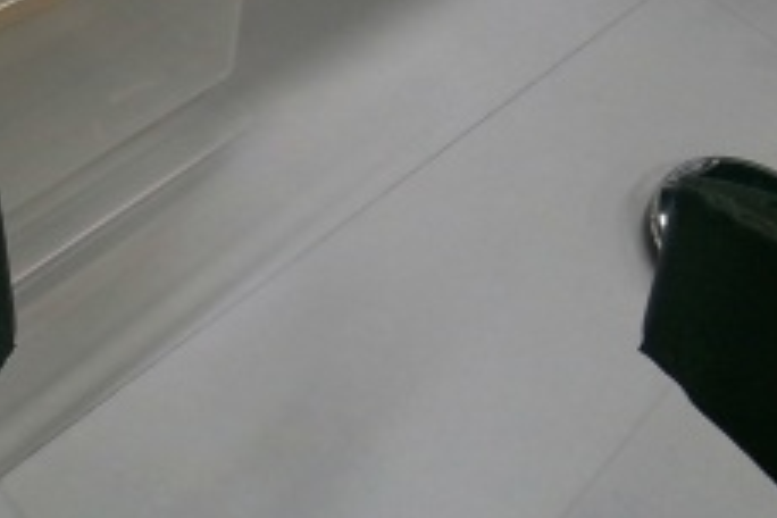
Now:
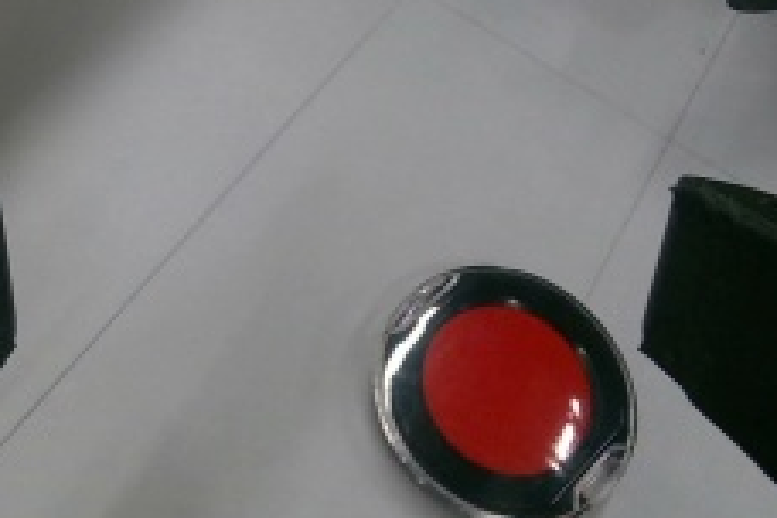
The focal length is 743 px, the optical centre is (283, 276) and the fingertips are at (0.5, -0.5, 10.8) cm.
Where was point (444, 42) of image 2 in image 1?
[701, 18]
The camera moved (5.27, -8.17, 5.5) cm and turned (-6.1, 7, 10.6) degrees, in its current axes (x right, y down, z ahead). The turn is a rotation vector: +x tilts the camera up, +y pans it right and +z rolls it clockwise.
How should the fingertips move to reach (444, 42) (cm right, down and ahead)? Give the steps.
In image 1: (701, 18)
Lens distortion: small
With the camera's turn undone = (701, 18) rotated by (6.1, -7, -10.6) degrees = (546, -122)
Disparity in y = -122 - 42 = -164 px
Pixels from centre = -122 - 276 = -398 px
Depth = (focal length · move down - pixels from centre · move ahead) / disparity = (743 · (-8.17) - (-398) · 5.5) / (-164) = (-6070.31 - (-2189)) / (-164) = -3881.31 / (-164) = 23.7 cm
Right of the camera = (x - centre x) · depth / focal length = (444 - 283) · 23.7 / 743 = 5.1 cm
Down from the camera = (y - centre y) · depth / focal length = (42 - 276) · 23.7 / 743 = -7.5 cm
Offset = (right, down, depth) - fingertips = (5.1, -7.5, 23.7) - (0.5, -0.5, 10.8) = (4.6, -7.0, 12.9) cm
Is that point where the fingertips would close? no
